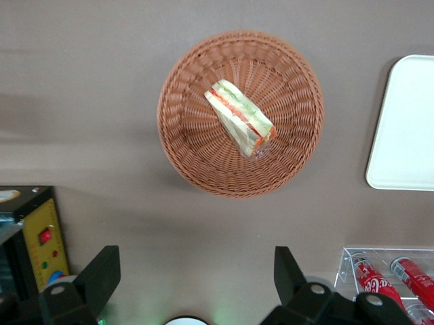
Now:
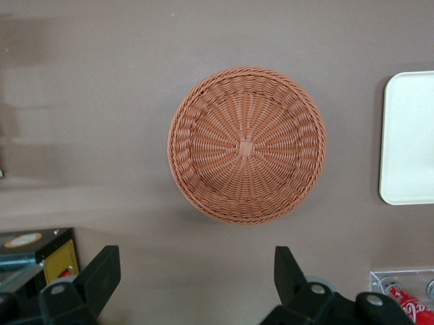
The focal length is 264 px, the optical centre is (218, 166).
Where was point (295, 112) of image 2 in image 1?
[295, 86]
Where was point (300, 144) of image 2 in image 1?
[295, 120]
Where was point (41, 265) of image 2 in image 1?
[20, 224]
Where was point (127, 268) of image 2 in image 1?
[110, 229]
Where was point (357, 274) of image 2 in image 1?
[331, 249]
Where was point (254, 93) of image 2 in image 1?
[255, 61]
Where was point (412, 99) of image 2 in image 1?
[416, 84]
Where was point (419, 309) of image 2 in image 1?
[382, 285]
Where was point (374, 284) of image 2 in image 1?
[345, 258]
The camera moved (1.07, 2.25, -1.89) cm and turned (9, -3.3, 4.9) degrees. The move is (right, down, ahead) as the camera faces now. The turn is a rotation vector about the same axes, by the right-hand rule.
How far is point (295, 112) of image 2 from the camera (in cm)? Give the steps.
Match in image 1: (295, 86)
Lens distortion: small
Corrected for the turn = (295, 86) rotated by (-9, 3.3, -4.9) degrees = (303, 122)
Parallax in y = 122 - 112 = 10 px
Pixels from centre = 122 - 166 = -44 px
Depth = (focal length × move down - pixels from centre × move ahead) / parallax = (264 × 2.25 - (-44) × (-1.89)) / 10 = (594 - 83.16) / 10 = 510.84 / 10 = 51.1 cm
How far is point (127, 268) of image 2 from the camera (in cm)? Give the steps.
Match in image 1: (110, 229)
Lens distortion: small
Corrected for the turn = (110, 229) rotated by (-9, 3.3, -4.9) degrees = (130, 282)
Parallax in y = 282 - 268 = 14 px
Pixels from centre = 282 - 166 = 116 px
Depth = (focal length × move down - pixels from centre × move ahead) / parallax = (264 × 2.25 - 116 × (-1.89)) / 14 = (594 - (-219.24)) / 14 = 813.24 / 14 = 58.1 cm
